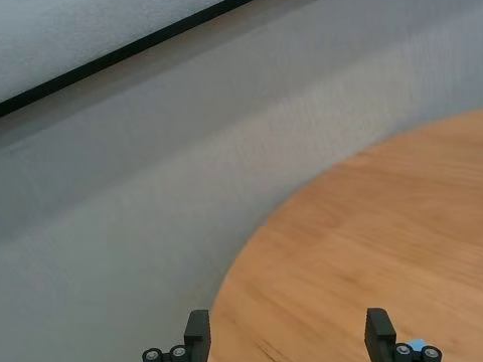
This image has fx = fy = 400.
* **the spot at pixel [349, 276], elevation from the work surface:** 0.0 cm.
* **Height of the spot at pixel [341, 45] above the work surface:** 14.7 cm.
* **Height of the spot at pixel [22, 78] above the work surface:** 26.4 cm.
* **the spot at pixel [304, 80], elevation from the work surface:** 12.9 cm.
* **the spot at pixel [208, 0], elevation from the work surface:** 25.7 cm.
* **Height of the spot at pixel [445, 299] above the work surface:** 0.0 cm.
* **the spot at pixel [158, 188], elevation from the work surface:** 9.3 cm.
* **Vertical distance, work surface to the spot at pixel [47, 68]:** 26.3 cm.
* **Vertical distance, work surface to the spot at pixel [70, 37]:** 27.8 cm.
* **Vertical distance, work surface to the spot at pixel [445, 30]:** 10.2 cm.
